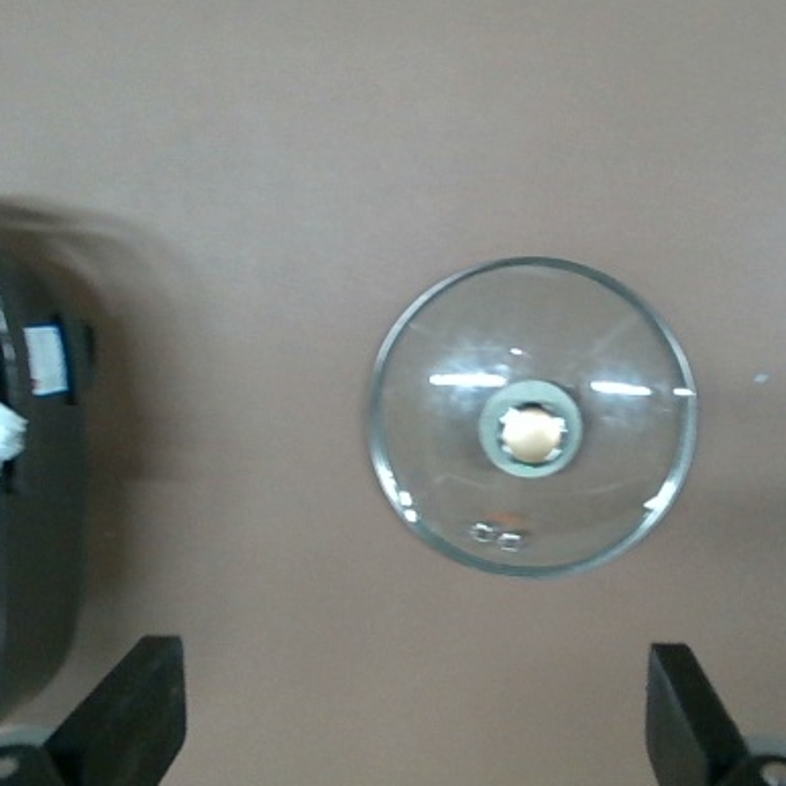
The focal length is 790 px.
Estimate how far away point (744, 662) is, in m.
0.60
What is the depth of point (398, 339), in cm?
59.0
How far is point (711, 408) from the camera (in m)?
0.59
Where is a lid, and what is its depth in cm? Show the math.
Pixel: (534, 394)
Edge pixels: (371, 416), (695, 416)
Apparent span = 695 - 371 = 324 px
Physical span ≈ 24.1 cm
Distance = focal length · physical span / apparent span = 790 · 24.1 / 324 = 58.8 cm
